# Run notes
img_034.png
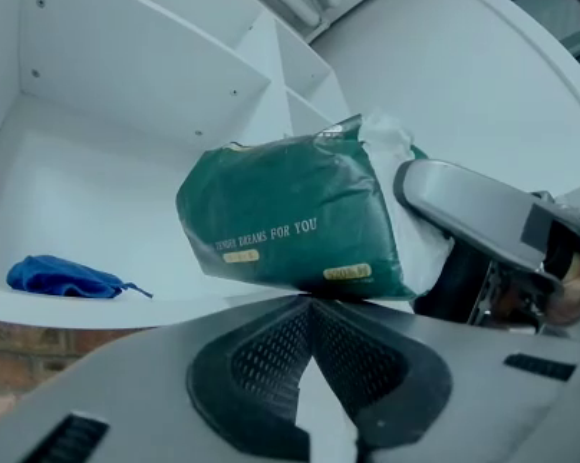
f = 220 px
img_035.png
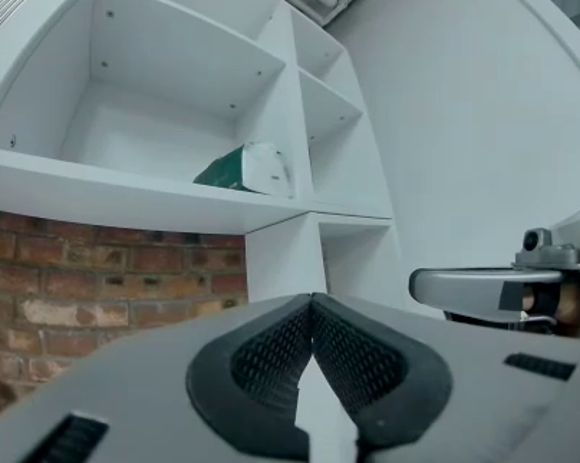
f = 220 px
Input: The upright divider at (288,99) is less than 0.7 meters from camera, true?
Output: Yes.
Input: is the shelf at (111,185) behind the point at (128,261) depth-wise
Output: No.
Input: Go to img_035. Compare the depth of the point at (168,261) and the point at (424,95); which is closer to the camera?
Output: The point at (168,261).
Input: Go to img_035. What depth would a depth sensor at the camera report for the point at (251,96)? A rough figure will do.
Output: 0.45 meters.
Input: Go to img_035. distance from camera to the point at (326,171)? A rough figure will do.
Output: 0.65 meters.
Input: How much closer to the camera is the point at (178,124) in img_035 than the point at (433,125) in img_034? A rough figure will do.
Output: 0.18 meters.
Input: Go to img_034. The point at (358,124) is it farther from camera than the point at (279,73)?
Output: No.
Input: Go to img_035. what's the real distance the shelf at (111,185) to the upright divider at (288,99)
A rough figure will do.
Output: 0.33 meters.
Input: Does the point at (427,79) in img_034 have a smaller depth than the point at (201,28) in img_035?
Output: No.
